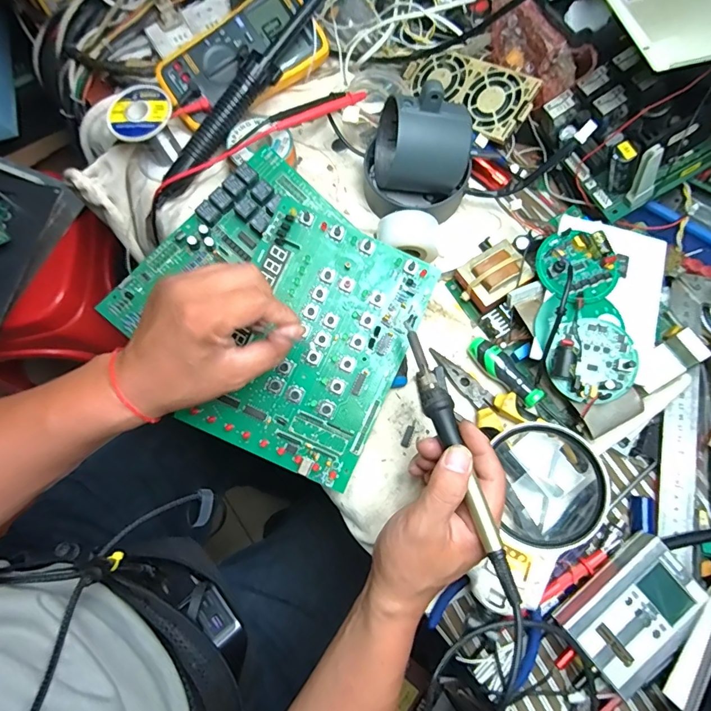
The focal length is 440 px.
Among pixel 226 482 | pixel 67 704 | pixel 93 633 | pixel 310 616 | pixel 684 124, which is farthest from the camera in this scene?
pixel 226 482

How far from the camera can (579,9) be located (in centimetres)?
39.3

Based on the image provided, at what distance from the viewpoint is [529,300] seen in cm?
39.9

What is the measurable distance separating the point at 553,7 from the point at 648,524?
0.47m

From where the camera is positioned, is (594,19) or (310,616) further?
(310,616)

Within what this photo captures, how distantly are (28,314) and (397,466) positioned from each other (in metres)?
0.62

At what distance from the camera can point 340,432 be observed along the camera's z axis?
15.08 inches

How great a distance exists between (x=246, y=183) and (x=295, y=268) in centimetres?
10.3

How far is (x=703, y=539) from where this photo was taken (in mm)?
367

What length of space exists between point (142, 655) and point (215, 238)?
35.8 cm

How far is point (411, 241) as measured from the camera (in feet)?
1.36

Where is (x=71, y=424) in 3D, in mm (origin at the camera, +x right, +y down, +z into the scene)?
(-186, 45, 288)

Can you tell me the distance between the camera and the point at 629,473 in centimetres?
40.5

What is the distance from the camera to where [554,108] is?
0.41 m

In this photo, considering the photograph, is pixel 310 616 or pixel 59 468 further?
pixel 310 616

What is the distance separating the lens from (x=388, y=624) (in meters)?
0.31

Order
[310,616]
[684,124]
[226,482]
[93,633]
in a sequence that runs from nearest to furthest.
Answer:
[93,633]
[684,124]
[310,616]
[226,482]

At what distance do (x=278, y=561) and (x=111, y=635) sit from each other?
0.22m

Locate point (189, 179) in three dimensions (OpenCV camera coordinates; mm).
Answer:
(-176, -187, 467)

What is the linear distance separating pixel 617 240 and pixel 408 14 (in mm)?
323

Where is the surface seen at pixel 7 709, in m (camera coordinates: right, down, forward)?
(-0.202, 0.206, 0.256)

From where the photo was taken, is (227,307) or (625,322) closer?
(227,307)

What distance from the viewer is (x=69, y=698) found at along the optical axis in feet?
0.89
